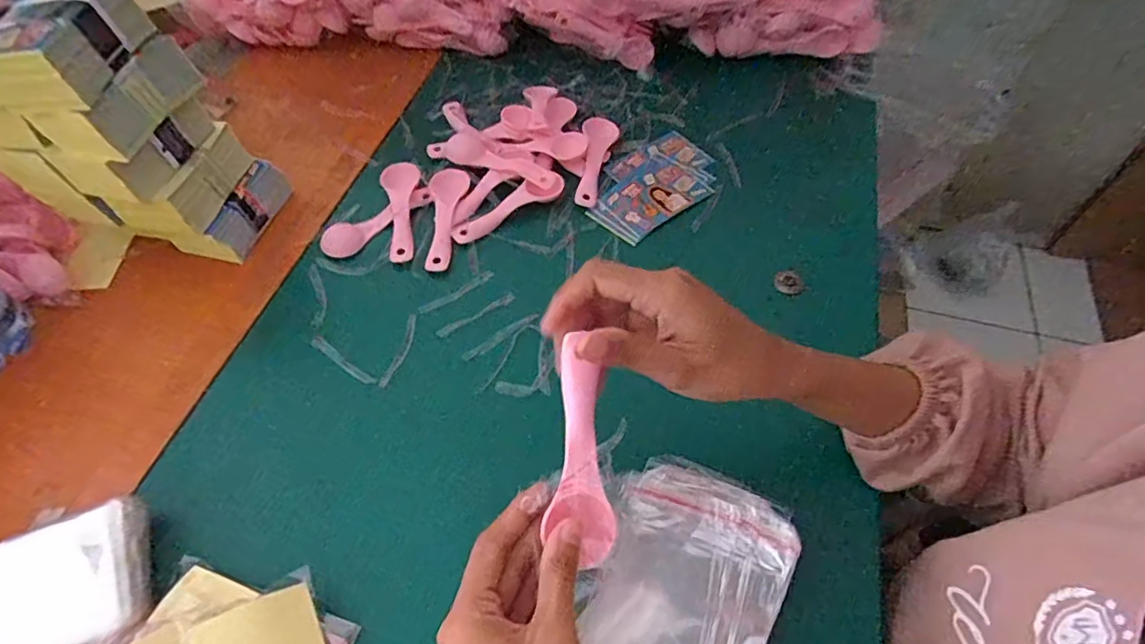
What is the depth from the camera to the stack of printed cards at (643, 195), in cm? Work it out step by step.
Opposite edges: (597, 222), (704, 151)
True span across the line of sight ≈ 12.2 cm
Apparent span = √((704 - 597)² + (222 - 151)²) = 128 px
Focal length ≈ 590 px
Distance = focal length × true span / apparent span = 590 × 12.2 / 128 = 56.2 cm
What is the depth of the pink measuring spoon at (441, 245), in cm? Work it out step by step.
Opposite edges: (453, 168), (427, 271)
True span across the line of sight ≈ 9.7 cm
Apparent span = √((453 - 427)² + (271 - 168)²) = 106 px
Distance = focal length × true span / apparent span = 590 × 9.7 / 106 = 54.0 cm
